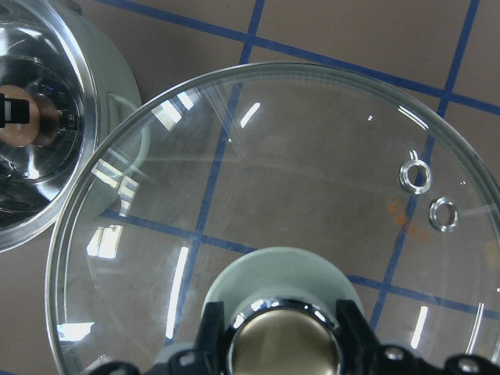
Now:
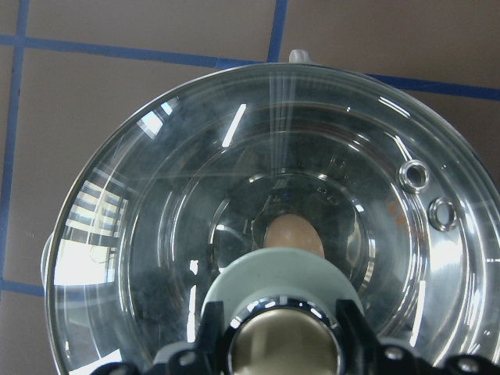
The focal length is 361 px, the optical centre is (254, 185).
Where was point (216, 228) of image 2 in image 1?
out of view
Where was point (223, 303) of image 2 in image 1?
moved
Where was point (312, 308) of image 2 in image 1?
moved
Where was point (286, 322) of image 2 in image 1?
moved
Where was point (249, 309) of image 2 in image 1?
moved
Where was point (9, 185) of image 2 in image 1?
out of view
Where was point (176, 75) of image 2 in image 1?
out of view
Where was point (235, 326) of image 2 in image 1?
moved
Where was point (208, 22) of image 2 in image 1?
out of view
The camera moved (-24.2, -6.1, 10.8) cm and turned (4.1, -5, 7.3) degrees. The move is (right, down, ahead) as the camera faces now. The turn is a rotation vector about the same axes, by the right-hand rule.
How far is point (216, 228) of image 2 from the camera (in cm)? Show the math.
In image 1: out of view, so can't triangulate
Estimated depth: about 28.6 cm
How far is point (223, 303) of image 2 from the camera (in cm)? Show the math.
In image 1: it moved, so can't triangulate
Estimated depth: about 15.1 cm
